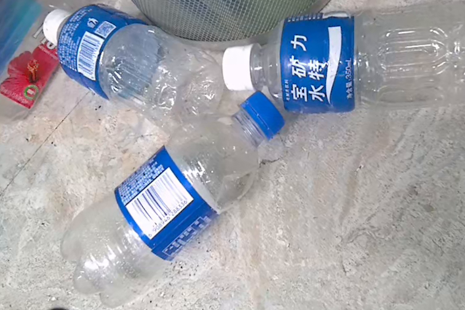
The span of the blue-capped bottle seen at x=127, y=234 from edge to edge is 5.3 cm.
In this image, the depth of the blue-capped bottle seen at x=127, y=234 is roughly 24.5 cm.
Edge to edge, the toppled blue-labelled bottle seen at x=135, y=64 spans 5.8 cm.
